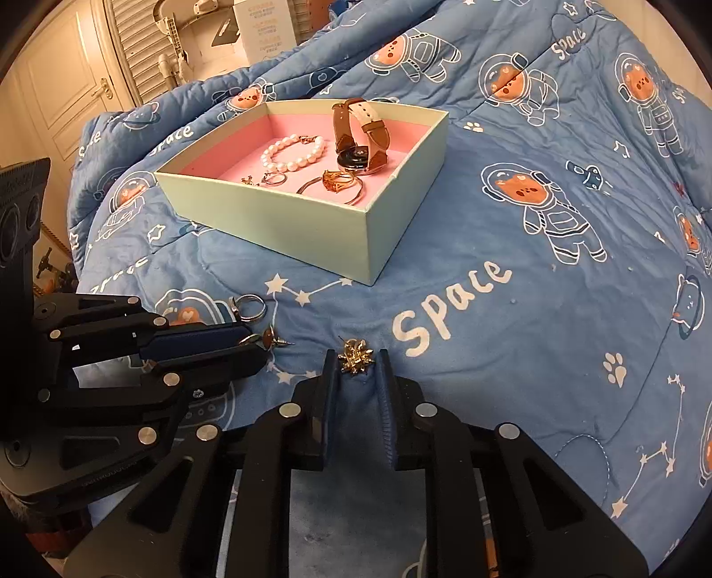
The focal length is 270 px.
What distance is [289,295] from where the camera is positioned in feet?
0.47

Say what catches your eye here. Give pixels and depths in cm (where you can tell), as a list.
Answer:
- small ring (273, 178)
- blue quilt (511, 231): 15.4 cm
- amber stone (336, 182): 19.6 cm
- pearl bracelet (291, 153)
- small gold flower-shaped brooch (354, 355): 12.0 cm
- brown-strapped watch (358, 133)

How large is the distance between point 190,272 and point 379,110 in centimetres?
19.9

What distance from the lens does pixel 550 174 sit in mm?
191

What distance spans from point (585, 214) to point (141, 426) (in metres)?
0.29

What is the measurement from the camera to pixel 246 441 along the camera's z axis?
69 mm

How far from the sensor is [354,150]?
21.9 cm

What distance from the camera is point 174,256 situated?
176 millimetres

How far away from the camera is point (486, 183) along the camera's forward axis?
0.19 metres

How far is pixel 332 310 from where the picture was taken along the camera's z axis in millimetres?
137

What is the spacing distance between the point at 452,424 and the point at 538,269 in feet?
0.37

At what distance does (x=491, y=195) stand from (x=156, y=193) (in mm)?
323

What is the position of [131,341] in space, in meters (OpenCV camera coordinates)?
(-0.111, 0.027, 0.100)

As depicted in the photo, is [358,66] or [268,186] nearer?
[268,186]

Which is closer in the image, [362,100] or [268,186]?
[362,100]

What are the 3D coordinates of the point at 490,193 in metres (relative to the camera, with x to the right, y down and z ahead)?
(0.101, -0.071, 0.179)

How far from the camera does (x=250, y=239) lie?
169mm

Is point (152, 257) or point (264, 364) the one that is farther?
point (152, 257)
